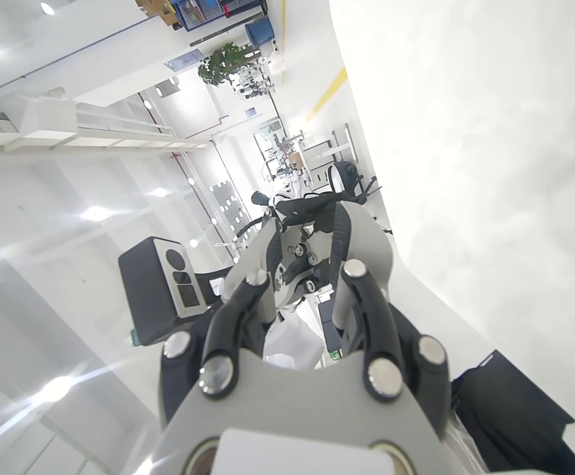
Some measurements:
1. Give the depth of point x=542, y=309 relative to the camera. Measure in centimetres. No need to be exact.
Point x=542, y=309 sits about 20 centimetres away.
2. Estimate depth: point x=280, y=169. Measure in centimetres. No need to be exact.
The camera is 635 centimetres from point x=280, y=169.
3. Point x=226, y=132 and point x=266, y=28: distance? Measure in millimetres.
Around 3089 millimetres, point to point.
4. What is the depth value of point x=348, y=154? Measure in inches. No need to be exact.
It's 113 inches away.
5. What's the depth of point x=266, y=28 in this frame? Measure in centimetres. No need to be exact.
It's about 397 centimetres away.
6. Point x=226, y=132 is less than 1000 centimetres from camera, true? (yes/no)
Yes.
